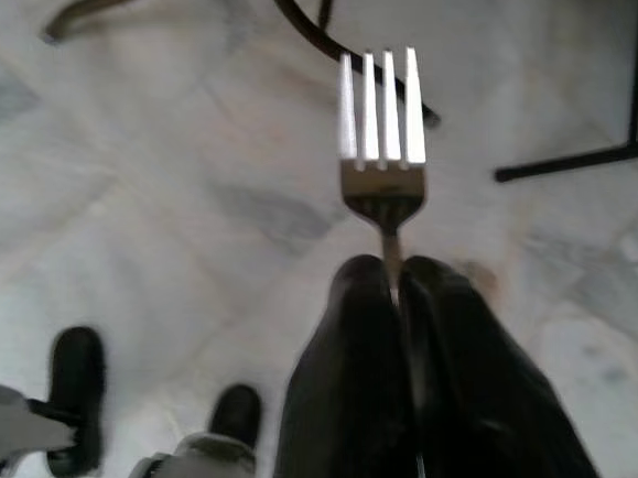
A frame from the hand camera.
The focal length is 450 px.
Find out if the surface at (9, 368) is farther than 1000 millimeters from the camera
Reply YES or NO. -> NO
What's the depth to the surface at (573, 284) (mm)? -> 686 millimeters
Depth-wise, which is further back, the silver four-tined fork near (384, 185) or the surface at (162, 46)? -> the surface at (162, 46)
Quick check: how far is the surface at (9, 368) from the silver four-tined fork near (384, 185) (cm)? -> 70.9 centimeters
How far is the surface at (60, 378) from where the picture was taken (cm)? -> 58.8 centimeters
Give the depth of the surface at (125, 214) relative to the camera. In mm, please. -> 670 millimeters
